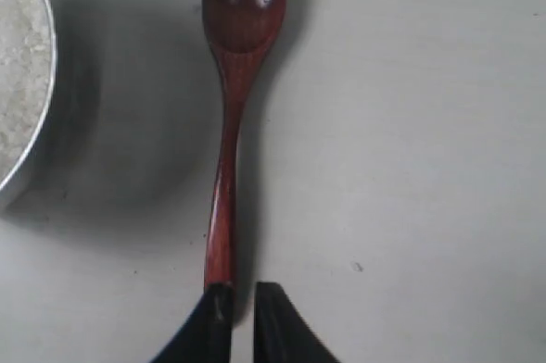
Q: Checking: how far is the rice from my camera right now? Answer in centimeters. Digits only.
A: 18.4
Q: Checking: how far is the spoon from my camera right now? Answer in centimeters. Digits only.
A: 21.4
Q: For a straight-on approach to the spoon, what lateral and vertical repositioning does the gripper need first? Answer in centimeters. Digits only. Positive means right and up.
A: [-0.1, 7.4]
